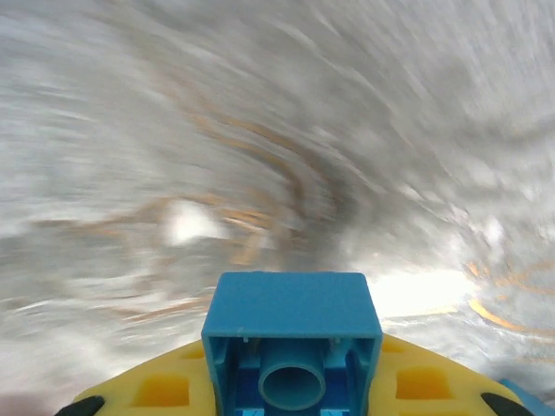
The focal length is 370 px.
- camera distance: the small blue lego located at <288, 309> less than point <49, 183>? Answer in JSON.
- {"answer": true}
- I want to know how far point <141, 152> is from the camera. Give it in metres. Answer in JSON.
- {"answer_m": 0.130}
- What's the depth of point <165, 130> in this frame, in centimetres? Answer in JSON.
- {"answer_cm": 12.7}
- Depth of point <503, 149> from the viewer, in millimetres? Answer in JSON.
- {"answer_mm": 112}
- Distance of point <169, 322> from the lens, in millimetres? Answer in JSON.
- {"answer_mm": 150}
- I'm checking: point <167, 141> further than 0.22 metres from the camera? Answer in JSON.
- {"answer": false}
